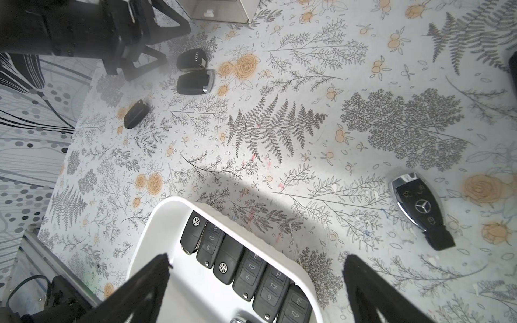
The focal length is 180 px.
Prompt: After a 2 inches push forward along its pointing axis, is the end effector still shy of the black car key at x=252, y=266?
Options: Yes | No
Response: Yes

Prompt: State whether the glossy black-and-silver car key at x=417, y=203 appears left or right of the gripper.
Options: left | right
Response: right

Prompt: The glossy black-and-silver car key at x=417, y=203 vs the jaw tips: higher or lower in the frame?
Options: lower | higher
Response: higher

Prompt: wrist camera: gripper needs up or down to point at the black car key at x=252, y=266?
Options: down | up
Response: down

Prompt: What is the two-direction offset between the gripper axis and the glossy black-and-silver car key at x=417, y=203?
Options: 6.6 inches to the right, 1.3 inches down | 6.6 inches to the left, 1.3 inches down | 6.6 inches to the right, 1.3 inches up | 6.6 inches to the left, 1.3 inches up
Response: 6.6 inches to the right, 1.3 inches down

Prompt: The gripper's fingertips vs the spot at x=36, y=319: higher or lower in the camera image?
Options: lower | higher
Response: higher

